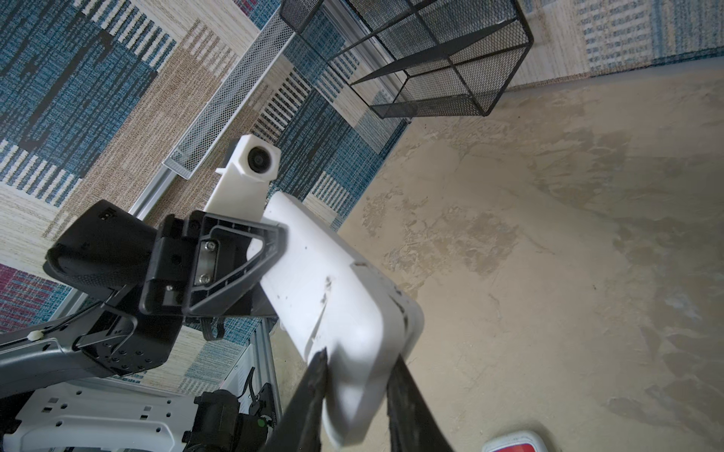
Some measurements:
Q: Work out how far the white remote located at <329, 281> is from the camera's viewpoint. Use a full sentence.
A: In this image, the depth of the white remote located at <329, 281> is roughly 11.6 cm.
Q: nearer the camera? the point at <574, 216> or the point at <121, 335>
Use a full sentence.
A: From the camera's viewpoint, the closer of the point at <574, 216> and the point at <121, 335> is the point at <121, 335>.
Q: Find the depth of the point at <71, 114>. Use a full sentence.
A: The range from the camera to the point at <71, 114> is 49.0 cm.
Q: Estimate how far the point at <83, 202> lies from the white remote located at <329, 281> in the physical scene. Use a full sentence.
A: As the crow flies, the white remote located at <329, 281> to the point at <83, 202> is 69.9 cm.
